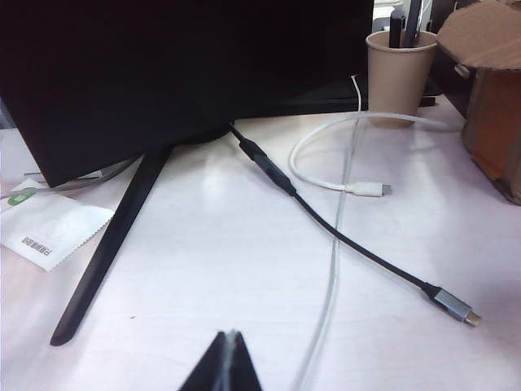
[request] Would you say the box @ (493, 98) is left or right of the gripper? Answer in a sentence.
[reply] I'd say right.
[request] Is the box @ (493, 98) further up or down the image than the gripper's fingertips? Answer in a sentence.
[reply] The box @ (493, 98) is further up in the image.
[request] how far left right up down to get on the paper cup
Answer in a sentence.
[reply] Translate 14.1 cm to the right and 0.3 cm up.
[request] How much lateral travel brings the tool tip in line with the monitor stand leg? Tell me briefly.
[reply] Around 11.9 cm to the left.
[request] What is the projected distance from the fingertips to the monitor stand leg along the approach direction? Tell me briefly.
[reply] Looks like 18.6 cm.
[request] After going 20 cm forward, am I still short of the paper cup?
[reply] Yes
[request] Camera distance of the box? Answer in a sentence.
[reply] The camera is 30.8 cm from the box.
